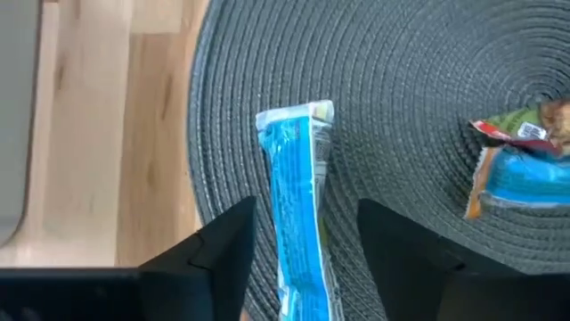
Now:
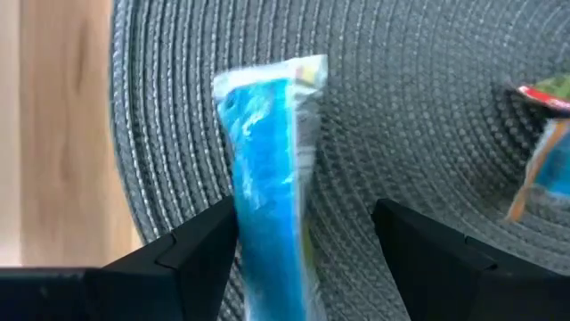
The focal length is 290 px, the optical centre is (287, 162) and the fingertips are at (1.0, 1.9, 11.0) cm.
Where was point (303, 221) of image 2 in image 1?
[319, 213]
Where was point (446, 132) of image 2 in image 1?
[425, 152]
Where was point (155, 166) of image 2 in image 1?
[215, 171]
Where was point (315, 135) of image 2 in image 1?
[327, 153]
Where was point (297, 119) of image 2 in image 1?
[315, 142]
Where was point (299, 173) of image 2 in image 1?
[317, 179]
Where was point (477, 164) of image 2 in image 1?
[449, 176]
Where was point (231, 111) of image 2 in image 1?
[269, 137]
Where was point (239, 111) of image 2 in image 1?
[274, 138]
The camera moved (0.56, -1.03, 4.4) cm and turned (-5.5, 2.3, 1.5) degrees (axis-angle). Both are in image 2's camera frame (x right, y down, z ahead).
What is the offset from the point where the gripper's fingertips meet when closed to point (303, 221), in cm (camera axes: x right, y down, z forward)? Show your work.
In image 1: (319, 213)
Lens distortion: small
Without the rotation = (319, 213) rotated by (5.5, -2.3, -1.5) degrees = (308, 184)
Parallax in y = 184 - 221 = -37 px
Pixels from centre = 184 - 162 = 22 px
Depth = (focal length * move down - pixels from centre * move ahead) / parallax = (290 * (-1.03) - 22 * 4.4) / (-37) = (-298.7 - 96.8) / (-37) = -395.5 / (-37) = 10.7 cm
Right of the camera = (x - centre x) * depth / focal length = (303 - 287) * 10.7 / 290 = 0.6 cm
Down from the camera = (y - centre y) * depth / focal length = (221 - 162) * 10.7 / 290 = 2.2 cm
From the fingertips = (right, down, depth) - fingertips = (0.6, 2.2, 10.7) - (1.0, 1.9, 11.0) = (-0.4, 0.3, -0.3) cm
Between the fingers? yes
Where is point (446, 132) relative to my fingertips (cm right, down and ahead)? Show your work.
In image 1: (425, 152)
Lens distortion: small
Without the rotation = (425, 152) rotated by (5.5, -2.3, -1.5) degrees = (411, 121)
Parallax in x = 411 - 446 = -35 px
Pixels from centre = 411 - 287 = 124 px
Depth = (focal length * move right - pixels from centre * move ahead) / parallax = (290 * 0.56 - 124 * 4.4) / (-35) = (162.4 - 545.6) / (-35) = -383.2 / (-35) = 10.9 cm
Right of the camera = (x - centre x) * depth / focal length = (446 - 287) * 10.9 / 290 = 6.0 cm
Down from the camera = (y - centre y) * depth / focal length = (132 - 162) * 10.9 / 290 = -1.1 cm
From the fingertips = (right, down, depth) - fingertips = (6.0, -1.1, 10.9) - (1.0, 1.9, 11.0) = (5.0, -3.0, -0.1) cm
Between the fingers? no
